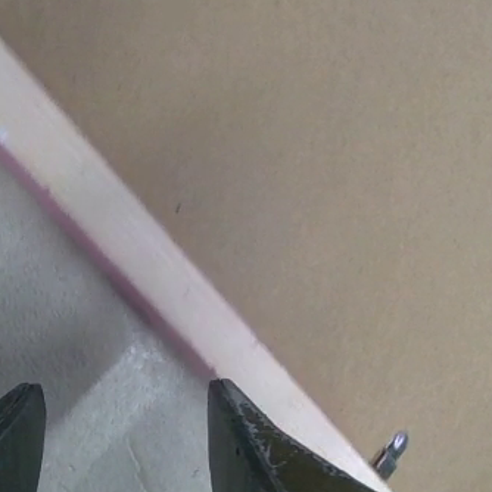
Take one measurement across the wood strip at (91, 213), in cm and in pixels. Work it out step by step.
Actual size ~ 1.8 cm
Edge pixels: (71, 232), (124, 184)
Size in pixels = sqrt((124 - 71)**2 + (232 - 184)**2) = 72 px
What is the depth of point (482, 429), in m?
0.228
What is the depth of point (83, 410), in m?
0.172
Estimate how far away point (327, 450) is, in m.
0.202
